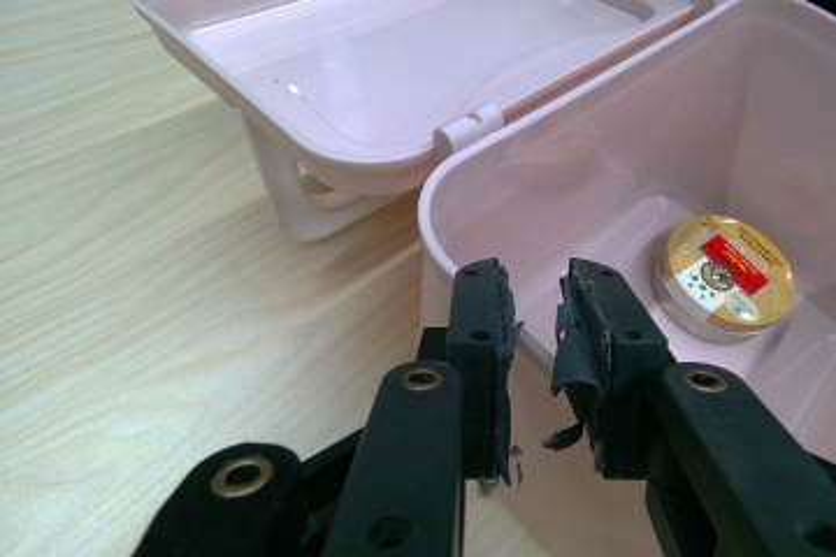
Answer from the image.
Query: In terms of width, is the round candy tin located at <723, 277> smaller than 10 cm? Reply YES or NO.
Result: YES.
Query: Which way must the lid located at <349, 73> move to reach the round candy tin located at <723, 277>, left or right?
Result: Right.
Query: Which horizontal direction in the frame leads the white latch to the lid?
Result: Left.
Query: Does the lid lie closer to the camera than the white latch, or farther from it?
Result: Farther.
Query: Measured against the white latch, does the box located at <767, 121> sit left or right in the frame?
Result: Right.
Query: To land on the white latch, should the round candy tin located at <723, 277> move up or down on screen?
Result: Up.
Query: How does the box located at <767, 121> compare with the white latch in distance from the camera? Answer farther or closer.
Result: Farther.
Query: To be at the white latch, must the round candy tin located at <723, 277> go farther from the camera or closer to it?
Result: Closer.
